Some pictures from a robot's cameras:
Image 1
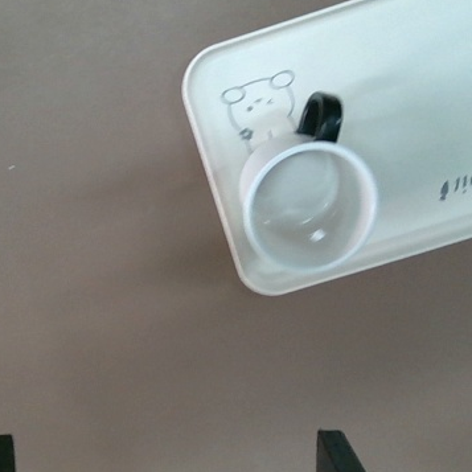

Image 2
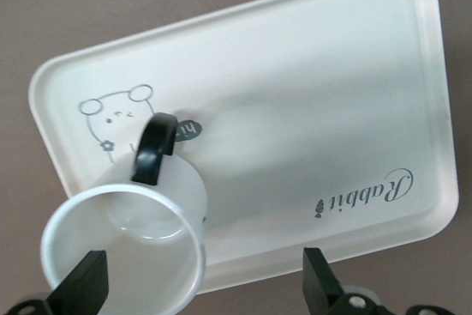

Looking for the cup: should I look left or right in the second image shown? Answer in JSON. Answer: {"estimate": "left"}
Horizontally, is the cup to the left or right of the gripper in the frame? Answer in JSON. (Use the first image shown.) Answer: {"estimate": "right"}
